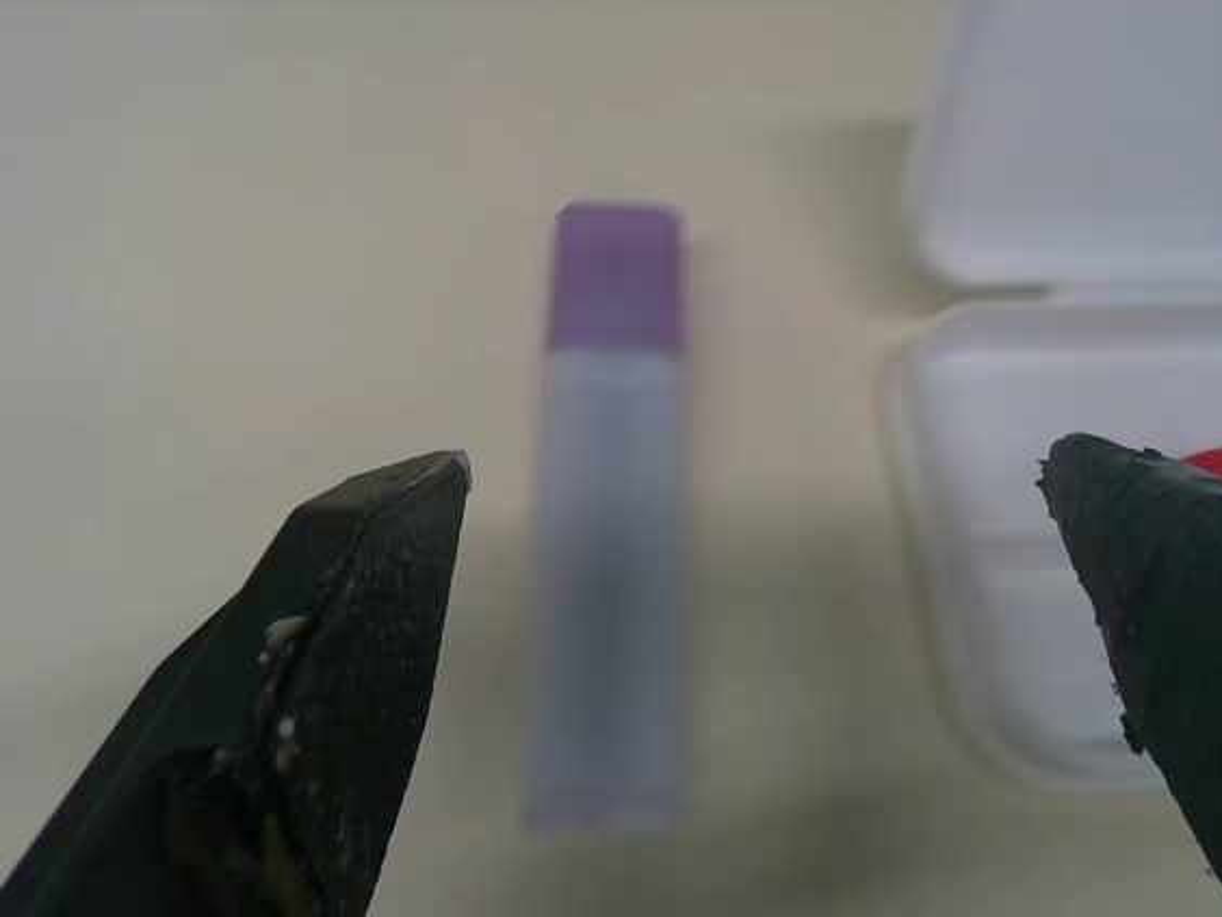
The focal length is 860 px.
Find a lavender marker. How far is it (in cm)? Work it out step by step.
Position in the image: (609, 506)
Edge pixels: (604, 824), (619, 204)
Apparent span = √((619 - 604)² + (824 - 204)²) = 620 px
Physical span ≈ 12.1 cm
Depth = focal length · physical span / apparent span = 860 · 12.1 / 620 = 16.8 cm
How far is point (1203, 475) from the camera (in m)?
0.08
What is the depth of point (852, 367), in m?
0.19
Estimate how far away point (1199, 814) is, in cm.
7.4
